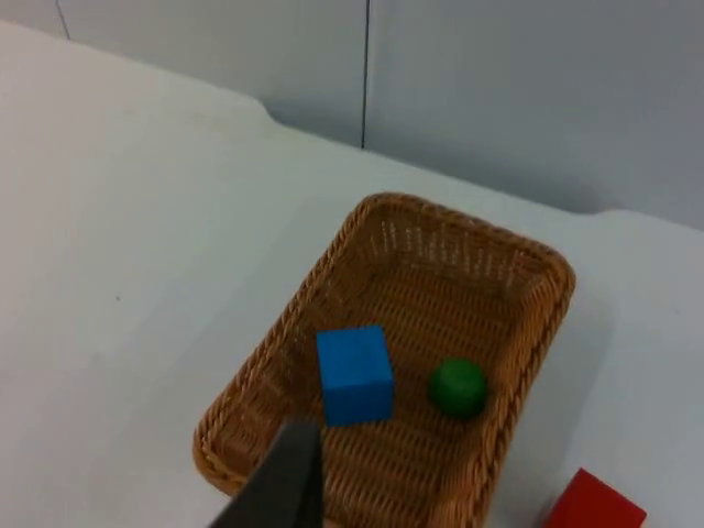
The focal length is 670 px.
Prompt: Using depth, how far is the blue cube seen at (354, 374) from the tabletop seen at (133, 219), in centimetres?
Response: 31 cm

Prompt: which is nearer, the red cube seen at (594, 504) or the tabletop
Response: the red cube

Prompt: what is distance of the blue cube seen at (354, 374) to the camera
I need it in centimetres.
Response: 47 cm

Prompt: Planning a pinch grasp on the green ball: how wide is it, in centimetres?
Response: 4 cm

